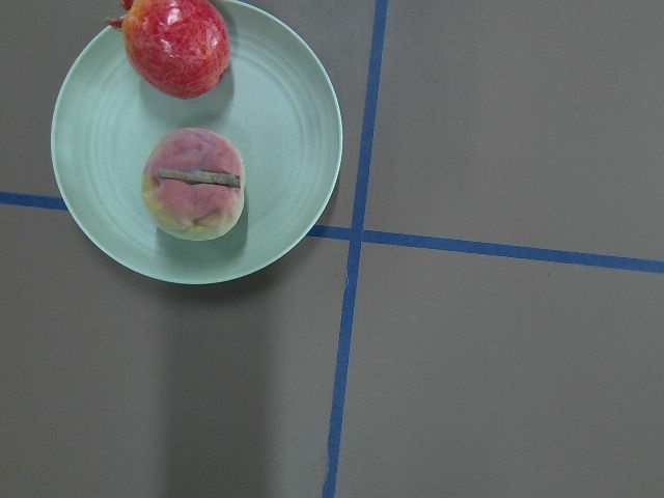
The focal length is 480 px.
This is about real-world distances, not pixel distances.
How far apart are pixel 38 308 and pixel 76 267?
1.83 inches

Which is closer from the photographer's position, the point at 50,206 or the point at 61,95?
the point at 61,95

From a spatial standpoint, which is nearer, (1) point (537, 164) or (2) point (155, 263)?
(2) point (155, 263)

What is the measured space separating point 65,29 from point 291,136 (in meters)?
0.21

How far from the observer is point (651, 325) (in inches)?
16.23

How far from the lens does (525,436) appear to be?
407mm

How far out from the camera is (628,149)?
1.364 feet

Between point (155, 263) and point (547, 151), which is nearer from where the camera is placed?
point (155, 263)

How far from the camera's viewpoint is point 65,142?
38.3cm

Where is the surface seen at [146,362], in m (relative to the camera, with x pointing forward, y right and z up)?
(0.402, -0.156, -0.097)

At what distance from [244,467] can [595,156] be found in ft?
1.32

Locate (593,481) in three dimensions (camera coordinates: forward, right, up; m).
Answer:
(0.407, 0.224, -0.201)

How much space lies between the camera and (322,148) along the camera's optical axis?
394mm

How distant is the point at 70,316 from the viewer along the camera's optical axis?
1.319 feet

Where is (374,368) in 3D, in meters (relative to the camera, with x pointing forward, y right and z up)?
(0.406, 0.035, -0.103)

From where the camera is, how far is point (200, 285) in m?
0.41

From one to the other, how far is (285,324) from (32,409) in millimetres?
223

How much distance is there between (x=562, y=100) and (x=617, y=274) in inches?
6.24

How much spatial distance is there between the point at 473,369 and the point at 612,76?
0.930ft

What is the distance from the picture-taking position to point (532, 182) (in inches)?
16.27

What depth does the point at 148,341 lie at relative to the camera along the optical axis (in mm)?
403
